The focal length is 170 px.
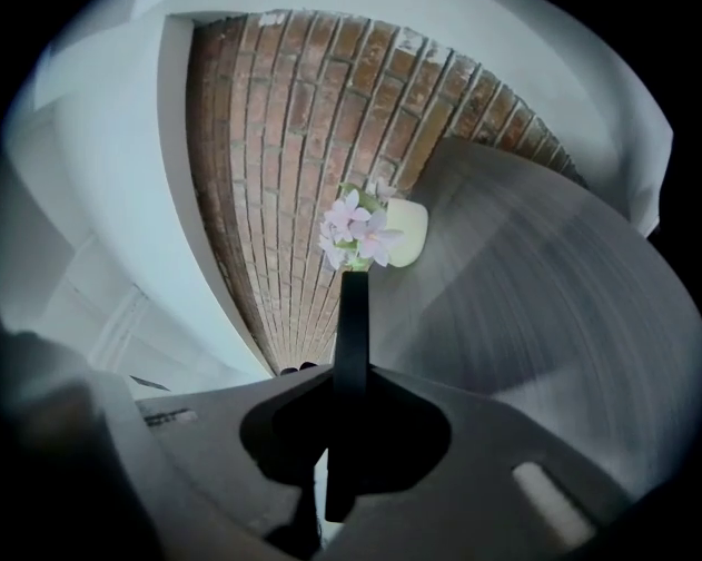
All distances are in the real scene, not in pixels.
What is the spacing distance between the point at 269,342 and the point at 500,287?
70.90 inches

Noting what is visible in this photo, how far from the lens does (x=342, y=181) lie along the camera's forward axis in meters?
0.407

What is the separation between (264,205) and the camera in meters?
0.483

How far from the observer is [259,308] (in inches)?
40.00

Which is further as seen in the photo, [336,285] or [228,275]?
[228,275]

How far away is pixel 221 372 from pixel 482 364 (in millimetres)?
4961

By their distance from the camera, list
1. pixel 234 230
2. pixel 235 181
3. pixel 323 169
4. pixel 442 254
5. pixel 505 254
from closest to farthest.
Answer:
pixel 505 254
pixel 442 254
pixel 323 169
pixel 235 181
pixel 234 230

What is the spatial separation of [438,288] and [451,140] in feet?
0.977

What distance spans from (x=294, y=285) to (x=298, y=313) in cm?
26.7

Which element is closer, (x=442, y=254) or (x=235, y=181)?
(x=442, y=254)

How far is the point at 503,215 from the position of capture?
12.3 cm

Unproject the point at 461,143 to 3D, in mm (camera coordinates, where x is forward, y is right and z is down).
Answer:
(210, 190, -238)

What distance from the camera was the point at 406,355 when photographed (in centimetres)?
22.8

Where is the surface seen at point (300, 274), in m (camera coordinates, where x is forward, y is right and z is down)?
(0.707, -0.216, -0.026)

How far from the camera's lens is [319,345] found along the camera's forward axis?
52.34 inches

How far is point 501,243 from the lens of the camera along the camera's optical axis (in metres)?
0.123

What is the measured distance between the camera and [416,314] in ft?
0.780

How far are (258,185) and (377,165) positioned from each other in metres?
0.353

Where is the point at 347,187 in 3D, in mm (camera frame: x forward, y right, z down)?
(265, -6, -158)

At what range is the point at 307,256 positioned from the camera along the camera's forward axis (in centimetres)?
62.7

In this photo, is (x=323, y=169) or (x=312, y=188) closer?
(x=323, y=169)

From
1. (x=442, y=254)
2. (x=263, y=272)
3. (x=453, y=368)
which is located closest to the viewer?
(x=453, y=368)

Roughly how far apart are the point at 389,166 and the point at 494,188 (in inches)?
11.55
